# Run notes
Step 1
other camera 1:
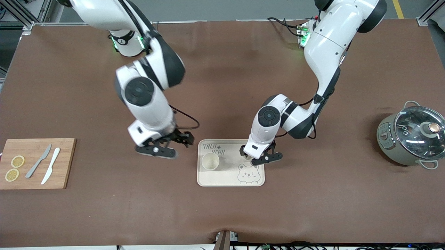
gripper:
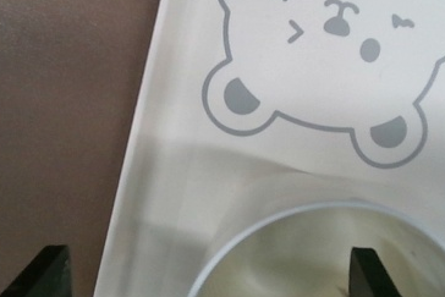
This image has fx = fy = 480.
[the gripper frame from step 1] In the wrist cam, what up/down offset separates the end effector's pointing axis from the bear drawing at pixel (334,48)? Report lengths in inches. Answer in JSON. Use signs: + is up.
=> {"up_in": 3.1}
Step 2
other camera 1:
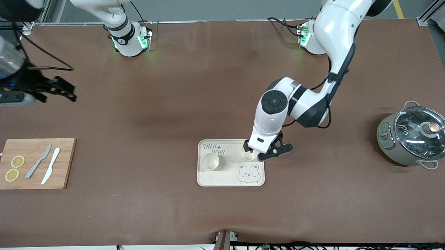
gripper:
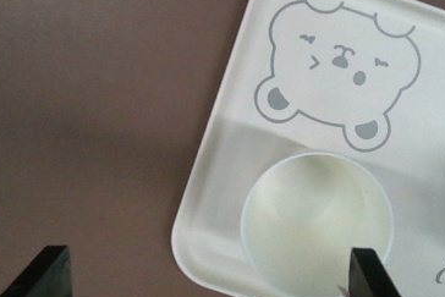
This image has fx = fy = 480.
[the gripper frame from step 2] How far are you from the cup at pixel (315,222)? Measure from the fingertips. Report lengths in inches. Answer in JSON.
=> {"result_in": 6.6}
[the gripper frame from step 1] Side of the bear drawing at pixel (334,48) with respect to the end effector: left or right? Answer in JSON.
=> {"result": "right"}
